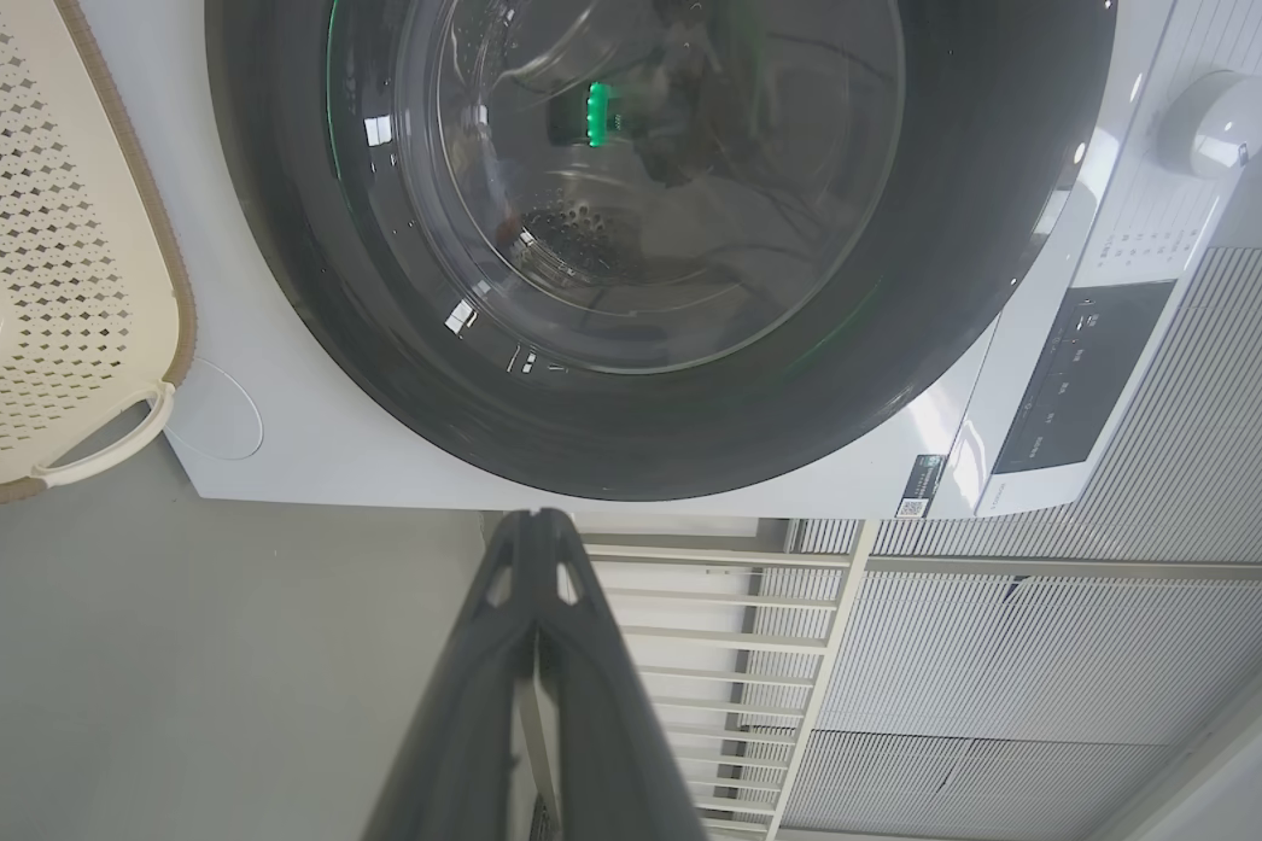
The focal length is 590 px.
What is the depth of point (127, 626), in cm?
50.2
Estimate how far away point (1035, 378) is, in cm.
39.7
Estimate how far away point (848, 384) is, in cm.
37.3
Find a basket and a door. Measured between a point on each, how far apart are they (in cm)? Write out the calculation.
Basket: at (34, 264), depth ≈ 39.0 cm
Door: at (323, 326), depth ≈ 38.0 cm
Difference across the image ≈ 21.3 cm
Depth difference = 39.0 − 38.0 = 1.0 cm
Total distance = √(difference across the image² + depth difference²) = √(21.3² + 1.0²) = 21.3 cm
